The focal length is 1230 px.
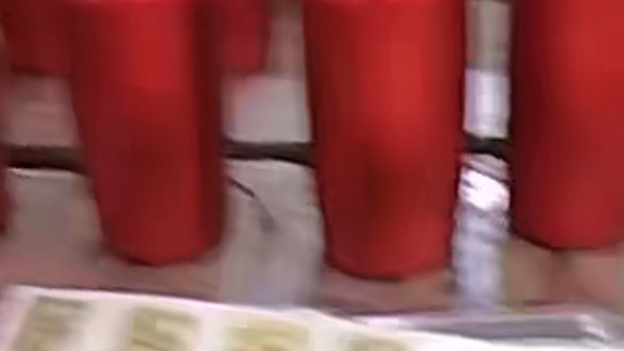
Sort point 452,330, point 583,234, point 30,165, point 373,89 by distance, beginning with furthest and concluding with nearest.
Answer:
point 30,165 > point 583,234 > point 373,89 > point 452,330

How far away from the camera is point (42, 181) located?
71.2 cm

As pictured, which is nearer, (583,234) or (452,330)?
(452,330)

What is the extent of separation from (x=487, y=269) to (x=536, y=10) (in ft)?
0.449

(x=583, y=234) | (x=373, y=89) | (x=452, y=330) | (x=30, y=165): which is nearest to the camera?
(x=452, y=330)

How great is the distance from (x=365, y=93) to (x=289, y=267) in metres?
0.117

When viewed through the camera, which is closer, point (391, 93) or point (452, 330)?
point (452, 330)

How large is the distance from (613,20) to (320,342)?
0.214 metres

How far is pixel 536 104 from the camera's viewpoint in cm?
62.8

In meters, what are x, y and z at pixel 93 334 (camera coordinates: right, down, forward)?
(-0.094, 0.068, 0.520)

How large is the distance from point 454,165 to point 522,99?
0.050 metres

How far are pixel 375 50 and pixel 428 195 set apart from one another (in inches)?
3.35

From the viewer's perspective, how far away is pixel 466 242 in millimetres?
665

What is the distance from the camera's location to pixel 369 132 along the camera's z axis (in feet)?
1.926

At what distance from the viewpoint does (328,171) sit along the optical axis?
623 millimetres

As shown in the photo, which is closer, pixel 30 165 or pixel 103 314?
pixel 103 314

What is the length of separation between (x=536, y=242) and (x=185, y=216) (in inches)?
7.38

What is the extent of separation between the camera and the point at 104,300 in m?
0.537

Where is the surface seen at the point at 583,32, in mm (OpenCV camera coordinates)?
(130, -68, 603)

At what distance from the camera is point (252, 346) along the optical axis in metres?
0.518

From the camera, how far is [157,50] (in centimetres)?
59.8

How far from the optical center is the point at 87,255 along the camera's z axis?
0.656 m

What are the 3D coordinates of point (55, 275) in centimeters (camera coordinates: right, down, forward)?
(-13.7, 5.3, 64.6)
